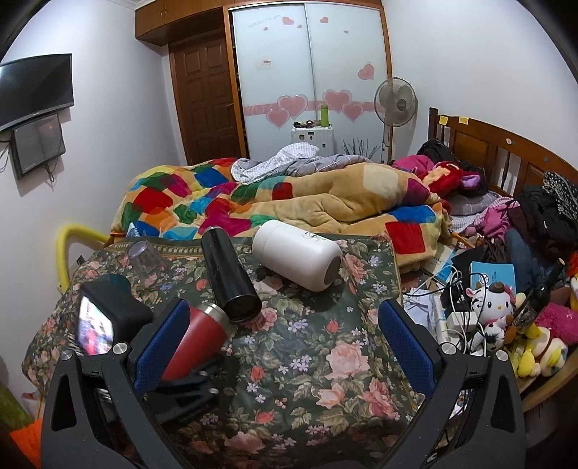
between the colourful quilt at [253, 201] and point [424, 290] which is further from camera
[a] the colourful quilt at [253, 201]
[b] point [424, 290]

a

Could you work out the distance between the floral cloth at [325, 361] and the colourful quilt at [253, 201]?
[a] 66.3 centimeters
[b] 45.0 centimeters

a

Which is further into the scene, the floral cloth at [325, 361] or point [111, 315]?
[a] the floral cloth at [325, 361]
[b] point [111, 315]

a

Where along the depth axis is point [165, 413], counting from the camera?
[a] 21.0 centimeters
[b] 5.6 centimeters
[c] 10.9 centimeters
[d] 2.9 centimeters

c

